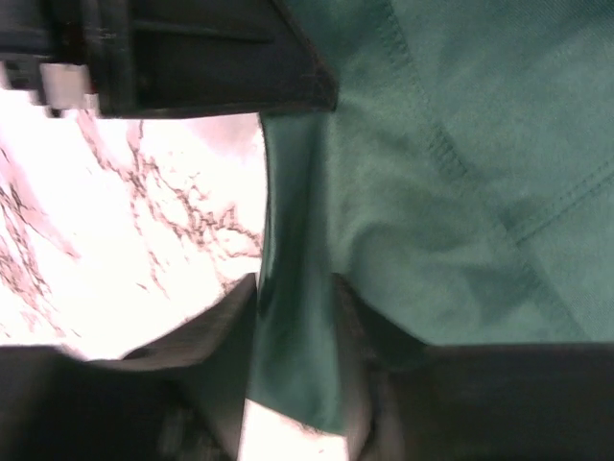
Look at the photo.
A string stretched from the point at (579, 33) to the point at (326, 238) would measure 0.12 metres.
A string stretched from the point at (153, 140) to the point at (201, 283) would measure 0.08 metres.
A string stretched from the point at (322, 239) to the point at (393, 39) would measure 0.08 metres.
From the viewpoint of this photo, the point at (393, 39) is 0.13 metres away.
The estimated depth of the point at (201, 283) from the camera is 0.20 metres.
The point at (322, 239) is at a depth of 0.17 metres.
The z-distance from the camera to the point at (579, 33) is 0.12 metres.
